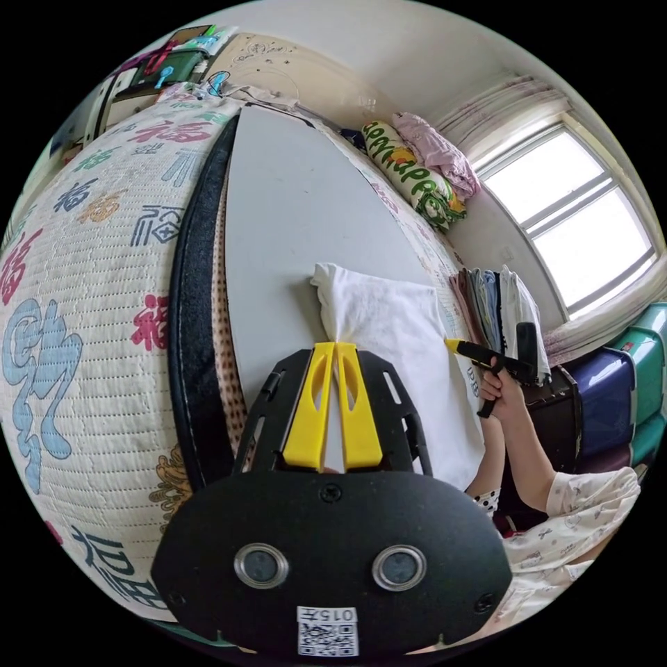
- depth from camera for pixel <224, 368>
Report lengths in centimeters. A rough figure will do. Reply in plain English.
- Pixel <224, 368> has a depth from the camera of 16 cm.
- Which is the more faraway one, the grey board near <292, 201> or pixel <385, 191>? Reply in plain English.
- Of the grey board near <292, 201> and pixel <385, 191>, the one sitting further away is pixel <385, 191>.
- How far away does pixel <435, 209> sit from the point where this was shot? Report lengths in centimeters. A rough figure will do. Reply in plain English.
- The distance from the camera to pixel <435, 209> is 122 cm.
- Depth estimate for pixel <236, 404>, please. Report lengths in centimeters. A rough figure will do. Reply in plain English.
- Pixel <236, 404> has a depth from the camera of 15 cm.
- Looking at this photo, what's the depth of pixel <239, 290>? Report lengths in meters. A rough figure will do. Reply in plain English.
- The camera is separated from pixel <239, 290> by 0.19 m.
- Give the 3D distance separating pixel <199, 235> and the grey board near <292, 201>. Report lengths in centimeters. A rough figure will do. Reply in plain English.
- The distance from pixel <199, 235> to the grey board near <292, 201> is 19 cm.
